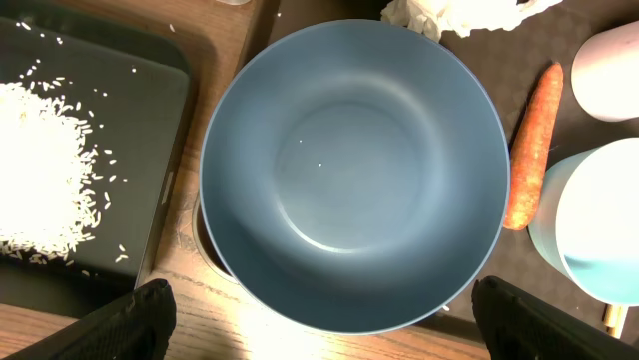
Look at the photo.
the small orange carrot left or right of hand: Right
depth to the small orange carrot: 244 millimetres
pre-approach TCP alignment for the shallow black rectangular tray at pixel (143, 110): 132 millimetres left, then 14 millimetres up
gap fingertips the white tissue: 223 millimetres
the shallow black rectangular tray at pixel (143, 110) distance from viewpoint: 238 millimetres
